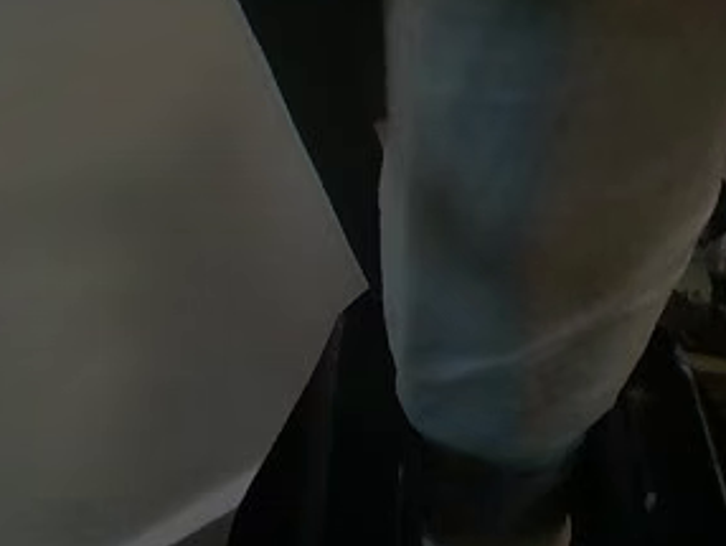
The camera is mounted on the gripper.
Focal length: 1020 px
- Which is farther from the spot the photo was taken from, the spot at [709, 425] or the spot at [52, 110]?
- The spot at [52, 110] lies farther out.
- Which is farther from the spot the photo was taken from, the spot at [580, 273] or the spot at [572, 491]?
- The spot at [572, 491] lies farther out.
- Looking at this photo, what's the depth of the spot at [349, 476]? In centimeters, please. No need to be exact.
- About 7 cm from the camera.
